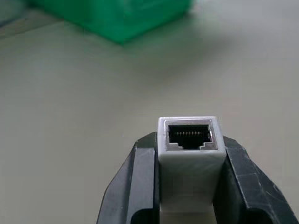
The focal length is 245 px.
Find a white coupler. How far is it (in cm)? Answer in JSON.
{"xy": [189, 143], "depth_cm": 8.3}
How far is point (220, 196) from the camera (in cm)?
7.5
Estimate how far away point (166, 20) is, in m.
0.226
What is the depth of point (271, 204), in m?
0.060
